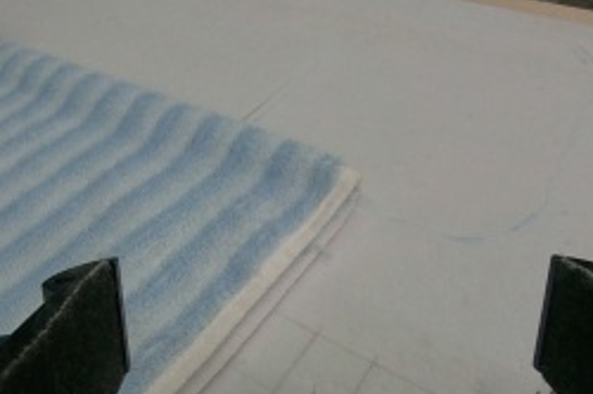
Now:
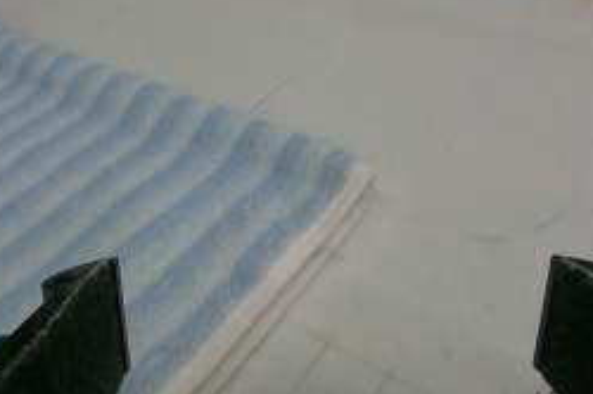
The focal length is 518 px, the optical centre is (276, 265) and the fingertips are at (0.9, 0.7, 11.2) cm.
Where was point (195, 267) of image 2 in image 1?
[191, 262]
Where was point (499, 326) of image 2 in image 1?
[476, 319]
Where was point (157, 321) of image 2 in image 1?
[155, 313]
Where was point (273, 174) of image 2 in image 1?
[265, 177]
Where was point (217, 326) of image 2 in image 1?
[212, 317]
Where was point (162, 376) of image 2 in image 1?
[161, 363]
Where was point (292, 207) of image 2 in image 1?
[283, 209]
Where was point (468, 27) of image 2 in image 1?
[449, 43]
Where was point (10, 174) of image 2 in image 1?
[12, 176]
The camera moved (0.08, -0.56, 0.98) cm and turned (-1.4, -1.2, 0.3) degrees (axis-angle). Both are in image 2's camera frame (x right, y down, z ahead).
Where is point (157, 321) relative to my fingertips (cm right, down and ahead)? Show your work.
Same point in image 1: (155, 313)
Lens distortion: small
Without the rotation = (155, 313) rotated by (1.4, 1.2, -0.3) degrees = (167, 301)
Disparity in y = 301 - 321 = -20 px
Pixels from centre = 301 - 265 = 36 px
Depth = (focal length × move down - pixels from centre × move ahead) / disparity = (518 × (-0.56) - 36 × 0.98) / (-20) = (-290.08 - 35.28) / (-20) = -325.36 / (-20) = 16.3 cm
Right of the camera = (x - centre x) × depth / focal length = (157 - 276) × 16.3 / 518 = -3.7 cm
Down from the camera = (y - centre y) × depth / focal length = (321 - 265) × 16.3 / 518 = 1.8 cm
From the fingertips = (right, down, depth) - fingertips = (-3.7, 1.8, 16.3) - (0.9, 0.7, 11.2) = (-4.6, 1.1, 5.1) cm
Between the fingers? no
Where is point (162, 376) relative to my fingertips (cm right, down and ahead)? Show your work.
Same point in image 1: (161, 363)
Lens distortion: small
Without the rotation = (161, 363) rotated by (1.4, 1.2, -0.3) degrees = (173, 350)
Disparity in y = 350 - 376 = -26 px
Pixels from centre = 350 - 265 = 85 px
Depth = (focal length × move down - pixels from centre × move ahead) / disparity = (518 × (-0.56) - 85 × 0.98) / (-26) = (-290.08 - 83.3) / (-26) = -373.38 / (-26) = 14.4 cm
Right of the camera = (x - centre x) × depth / focal length = (162 - 276) × 14.4 / 518 = -3.2 cm
Down from the camera = (y - centre y) × depth / focal length = (376 - 265) × 14.4 / 518 = 3.1 cm
From the fingertips = (right, down, depth) - fingertips = (-3.2, 3.1, 14.4) - (0.9, 0.7, 11.2) = (-4.1, 2.4, 3.2) cm
Between the fingers? no
